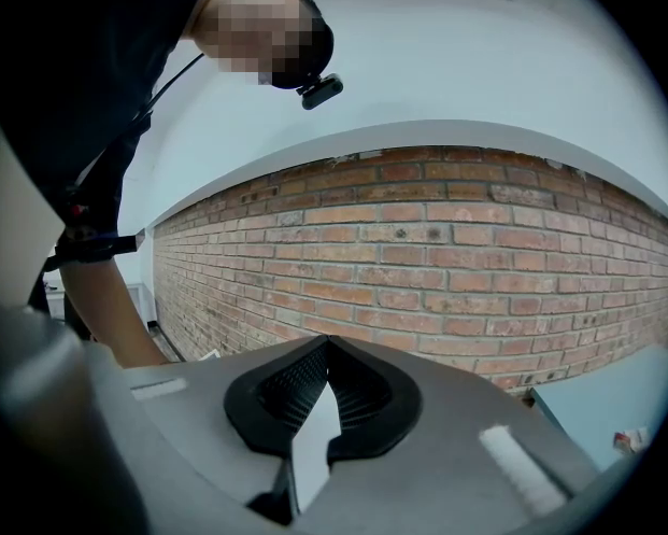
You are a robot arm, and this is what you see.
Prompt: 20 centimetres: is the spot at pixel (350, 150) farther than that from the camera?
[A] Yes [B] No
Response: A

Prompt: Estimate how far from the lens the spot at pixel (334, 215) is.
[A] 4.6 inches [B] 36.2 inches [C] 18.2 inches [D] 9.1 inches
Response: C

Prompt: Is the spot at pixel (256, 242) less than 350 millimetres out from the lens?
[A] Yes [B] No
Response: B

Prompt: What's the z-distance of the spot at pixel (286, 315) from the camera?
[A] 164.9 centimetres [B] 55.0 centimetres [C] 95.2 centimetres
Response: B

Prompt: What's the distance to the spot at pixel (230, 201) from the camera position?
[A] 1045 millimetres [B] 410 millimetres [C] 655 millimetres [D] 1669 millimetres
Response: C

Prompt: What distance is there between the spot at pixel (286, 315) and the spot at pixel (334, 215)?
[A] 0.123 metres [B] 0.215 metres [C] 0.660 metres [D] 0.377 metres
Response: D

